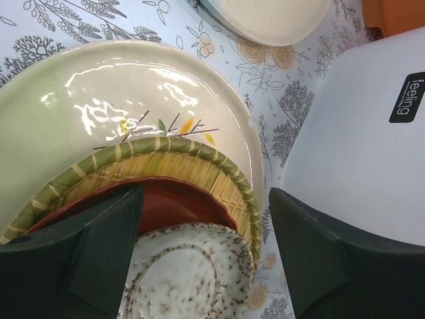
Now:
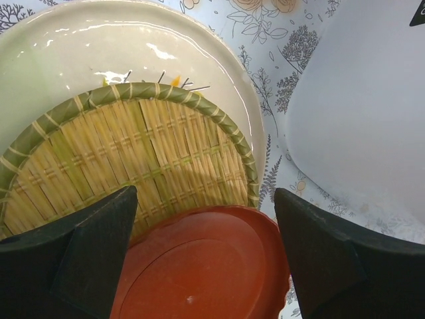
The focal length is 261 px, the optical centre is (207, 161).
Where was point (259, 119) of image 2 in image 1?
[260, 163]
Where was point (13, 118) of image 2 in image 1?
[26, 150]
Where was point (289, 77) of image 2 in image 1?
[284, 125]
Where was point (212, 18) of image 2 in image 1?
[223, 67]
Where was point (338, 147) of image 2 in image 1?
[335, 193]
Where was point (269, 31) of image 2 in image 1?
[269, 83]
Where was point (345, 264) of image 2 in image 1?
on the gripper
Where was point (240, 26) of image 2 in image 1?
[246, 76]
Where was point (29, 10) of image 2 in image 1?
[58, 44]
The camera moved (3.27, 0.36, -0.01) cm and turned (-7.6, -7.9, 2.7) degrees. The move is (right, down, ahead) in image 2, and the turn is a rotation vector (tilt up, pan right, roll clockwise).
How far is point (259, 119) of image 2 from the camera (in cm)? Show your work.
Match in image 1: (260, 163)
Lens distortion: small
With the camera's turn undone = (260, 163) rotated by (7.6, 7.9, -2.7) degrees = (299, 124)
Parallax in x = 299 - 259 = 40 px
Pixels from centre = 299 - 207 = 92 px
Depth = (focal length * move right - pixels from centre * move ahead) / parallax = (261 * 3.27 - 92 * (-0.01)) / 40 = (853.47 - (-0.92)) / 40 = 854.39 / 40 = 21.4 cm
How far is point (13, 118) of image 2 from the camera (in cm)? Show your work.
Match in image 1: (26, 150)
Lens distortion: small
With the camera's turn undone = (26, 150) rotated by (7.6, 7.9, -2.7) degrees = (72, 124)
Parallax in x = 72 - 13 = 59 px
Pixels from centre = 72 - 207 = -135 px
Depth = (focal length * move right - pixels from centre * move ahead) / parallax = (261 * 3.27 - (-135) * (-0.01)) / 59 = (853.47 - 1.35) / 59 = 852.12 / 59 = 14.4 cm
